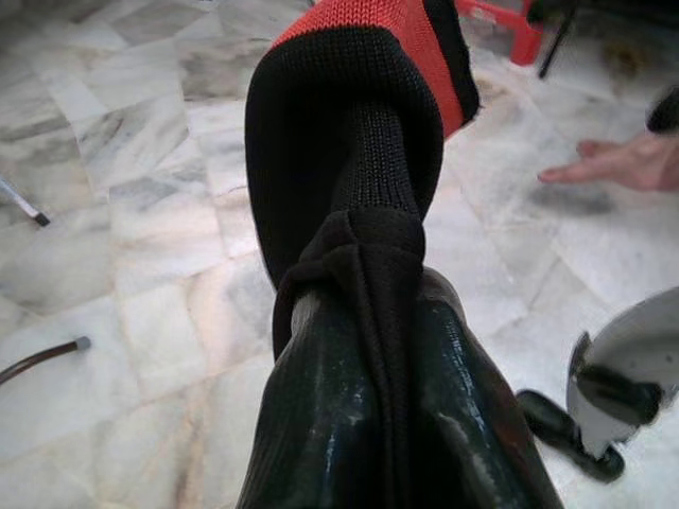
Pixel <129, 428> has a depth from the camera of 32.9 inches.
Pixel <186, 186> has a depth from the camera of 44.3 inches.
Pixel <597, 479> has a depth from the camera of 28.6 inches.
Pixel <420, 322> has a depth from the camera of 2.5 inches.
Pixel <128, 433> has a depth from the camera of 32.8 inches.
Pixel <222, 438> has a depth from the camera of 32.0 inches.
